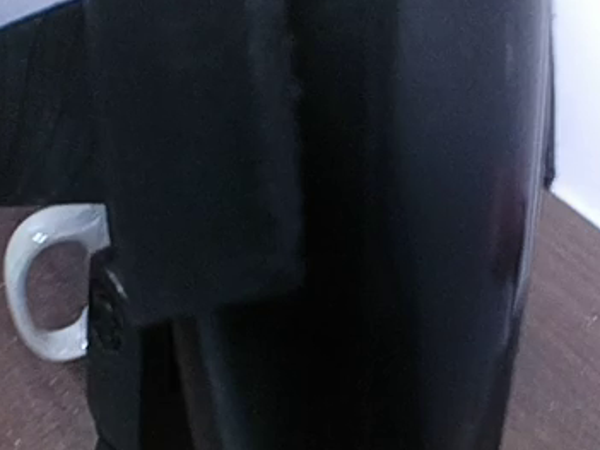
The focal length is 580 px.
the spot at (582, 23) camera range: 0.527 m
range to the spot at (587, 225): 0.547 m
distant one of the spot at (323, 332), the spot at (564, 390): The spot at (564, 390)
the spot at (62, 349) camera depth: 0.270 m
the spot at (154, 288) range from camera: 0.049 m
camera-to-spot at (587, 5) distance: 0.518 m
